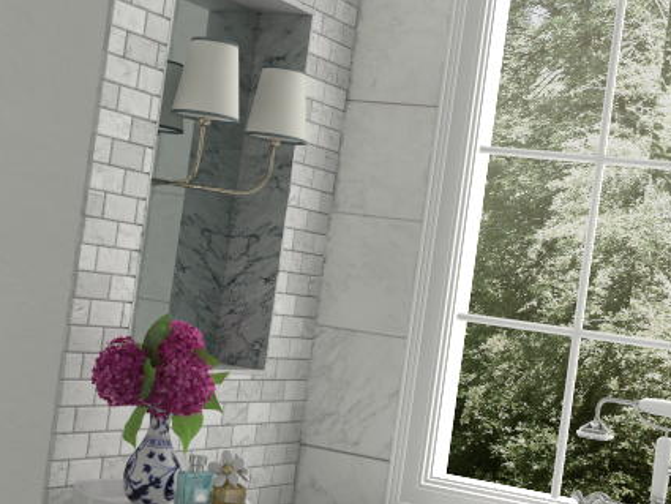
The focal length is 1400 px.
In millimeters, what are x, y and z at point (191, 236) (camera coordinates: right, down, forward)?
(-423, -46, 4177)

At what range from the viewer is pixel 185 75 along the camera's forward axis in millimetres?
3752

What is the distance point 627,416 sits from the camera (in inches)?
361

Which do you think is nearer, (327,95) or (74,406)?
(74,406)

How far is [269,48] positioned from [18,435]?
1.49m

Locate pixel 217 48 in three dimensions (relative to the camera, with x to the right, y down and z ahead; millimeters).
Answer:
(-310, -536, 3734)

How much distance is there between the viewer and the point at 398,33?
14.6 ft

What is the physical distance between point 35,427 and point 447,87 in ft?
5.51

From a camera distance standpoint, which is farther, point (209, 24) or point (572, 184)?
point (572, 184)

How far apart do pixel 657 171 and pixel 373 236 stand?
5209 mm

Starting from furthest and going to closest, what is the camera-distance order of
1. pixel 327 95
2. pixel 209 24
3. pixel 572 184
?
pixel 572 184 > pixel 327 95 > pixel 209 24

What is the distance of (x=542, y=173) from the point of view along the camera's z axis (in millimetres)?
9598

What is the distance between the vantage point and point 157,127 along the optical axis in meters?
3.66

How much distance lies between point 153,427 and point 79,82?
2.84 feet

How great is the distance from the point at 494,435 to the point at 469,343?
2.18 ft

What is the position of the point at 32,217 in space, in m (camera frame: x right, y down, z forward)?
(-0.75, -0.08, 3.53)

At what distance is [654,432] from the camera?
29.8ft

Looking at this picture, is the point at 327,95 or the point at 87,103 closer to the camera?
the point at 87,103

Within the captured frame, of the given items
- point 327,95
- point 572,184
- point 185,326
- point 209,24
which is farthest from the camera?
point 572,184

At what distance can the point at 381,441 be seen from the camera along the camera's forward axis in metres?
4.36

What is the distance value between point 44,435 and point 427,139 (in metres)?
1.57

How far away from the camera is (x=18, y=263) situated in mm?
3539

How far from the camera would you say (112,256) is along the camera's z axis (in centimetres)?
356
